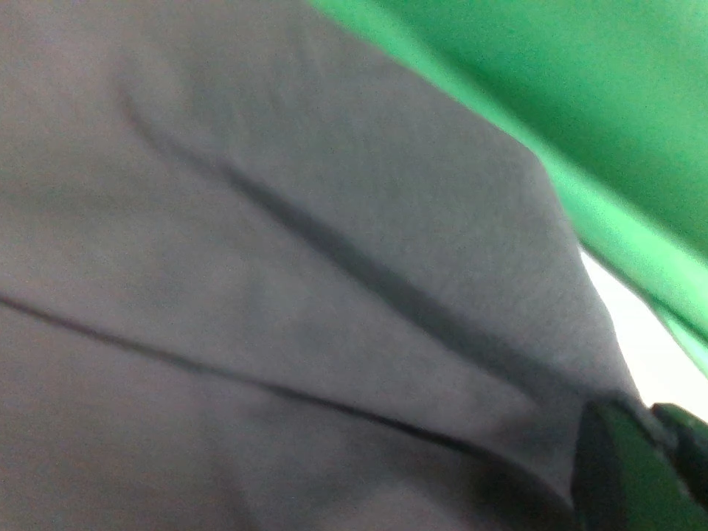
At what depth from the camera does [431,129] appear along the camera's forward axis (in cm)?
18.6

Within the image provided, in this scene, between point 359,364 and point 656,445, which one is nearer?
point 656,445

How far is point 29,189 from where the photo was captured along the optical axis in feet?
0.613

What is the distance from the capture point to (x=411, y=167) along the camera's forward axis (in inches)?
7.16

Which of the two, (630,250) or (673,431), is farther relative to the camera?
(630,250)

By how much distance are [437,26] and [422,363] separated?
102 millimetres

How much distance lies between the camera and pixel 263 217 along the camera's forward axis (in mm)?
189

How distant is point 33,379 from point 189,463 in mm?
45

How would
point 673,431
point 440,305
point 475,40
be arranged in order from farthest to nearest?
point 475,40
point 440,305
point 673,431

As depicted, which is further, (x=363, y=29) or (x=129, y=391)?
(x=363, y=29)

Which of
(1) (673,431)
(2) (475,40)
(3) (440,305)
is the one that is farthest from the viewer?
(2) (475,40)

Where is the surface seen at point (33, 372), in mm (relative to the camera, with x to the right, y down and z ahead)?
(-81, 27, 175)

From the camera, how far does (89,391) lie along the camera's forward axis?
174 millimetres

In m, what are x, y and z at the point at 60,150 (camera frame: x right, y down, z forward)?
(-0.081, -0.032, 0.192)

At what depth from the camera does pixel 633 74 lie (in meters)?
0.190

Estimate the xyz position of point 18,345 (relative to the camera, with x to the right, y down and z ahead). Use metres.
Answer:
(-0.086, 0.021, 0.177)

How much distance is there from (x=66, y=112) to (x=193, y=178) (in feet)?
0.133

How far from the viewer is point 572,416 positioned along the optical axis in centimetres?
14.1

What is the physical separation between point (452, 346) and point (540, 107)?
82mm

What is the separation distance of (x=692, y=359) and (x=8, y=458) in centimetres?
17.7

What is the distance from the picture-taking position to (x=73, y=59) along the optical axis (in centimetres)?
19.9

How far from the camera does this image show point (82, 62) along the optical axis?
199 mm

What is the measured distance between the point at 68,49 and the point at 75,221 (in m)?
0.054
